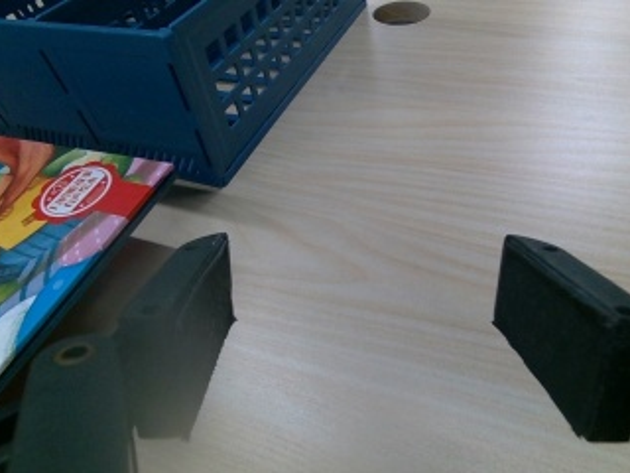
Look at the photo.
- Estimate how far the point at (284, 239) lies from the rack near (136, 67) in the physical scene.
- That's roughly 0.106m.
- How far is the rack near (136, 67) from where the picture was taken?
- Maybe 0.201m.
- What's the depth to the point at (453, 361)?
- It's 0.165m away.
